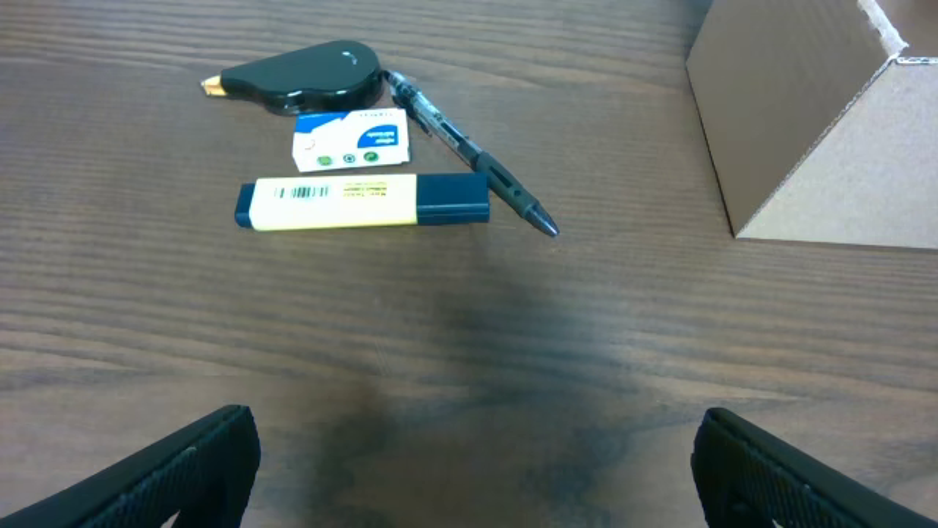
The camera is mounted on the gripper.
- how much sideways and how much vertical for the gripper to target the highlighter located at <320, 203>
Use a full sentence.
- In the plane at right angles to the fingers, the tool must move to align with the highlighter by 6.8 cm left and 0.3 cm up.
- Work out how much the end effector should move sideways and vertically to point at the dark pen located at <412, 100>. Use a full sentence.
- In its own frame, the gripper should go toward the dark pen by 3.3 cm left and 3.9 cm up.
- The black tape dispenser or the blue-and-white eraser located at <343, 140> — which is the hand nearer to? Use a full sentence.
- If you compare the black tape dispenser and the blue-and-white eraser located at <343, 140>, the one nearest the gripper jaws is the blue-and-white eraser.
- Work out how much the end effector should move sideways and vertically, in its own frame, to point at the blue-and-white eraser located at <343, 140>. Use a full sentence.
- The alignment correction needed for the blue-and-white eraser located at <343, 140> in gripper coordinates is 6.3 cm left and 2.5 cm up.
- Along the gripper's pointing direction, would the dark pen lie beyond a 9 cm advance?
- yes
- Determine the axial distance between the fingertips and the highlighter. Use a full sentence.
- The highlighter lies ahead of the gripper tips, along the gripper axis, by 13.4 cm.
